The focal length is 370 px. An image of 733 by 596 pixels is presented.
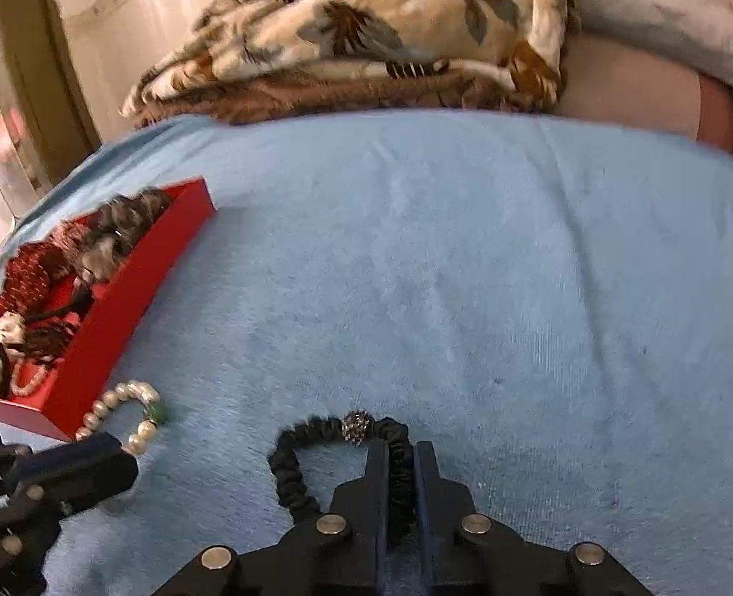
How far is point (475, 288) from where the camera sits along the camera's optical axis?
18.9cm

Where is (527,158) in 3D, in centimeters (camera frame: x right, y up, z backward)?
(14.6, 13.5, -30.6)

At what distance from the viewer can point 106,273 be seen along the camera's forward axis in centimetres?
23.5

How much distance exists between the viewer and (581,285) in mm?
179

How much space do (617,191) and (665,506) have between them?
259 mm

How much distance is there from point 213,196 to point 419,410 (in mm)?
301

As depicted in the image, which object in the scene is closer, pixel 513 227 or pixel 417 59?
pixel 513 227

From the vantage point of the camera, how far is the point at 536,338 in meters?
0.158

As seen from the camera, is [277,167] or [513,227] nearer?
[513,227]

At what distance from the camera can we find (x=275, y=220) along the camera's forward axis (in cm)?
27.5

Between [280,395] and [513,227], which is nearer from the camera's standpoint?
[280,395]

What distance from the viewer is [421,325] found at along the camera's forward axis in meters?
0.175

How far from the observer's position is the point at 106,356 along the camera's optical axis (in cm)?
17.9

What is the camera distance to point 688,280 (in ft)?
0.557

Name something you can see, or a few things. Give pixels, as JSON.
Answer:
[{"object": "pearl bracelet", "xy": [130, 403]}, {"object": "black fabric bracelet", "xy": [304, 451]}]

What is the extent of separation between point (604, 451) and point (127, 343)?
0.860 ft

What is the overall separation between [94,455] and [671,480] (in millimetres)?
224

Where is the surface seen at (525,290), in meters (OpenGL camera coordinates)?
(0.083, 0.006, -0.182)
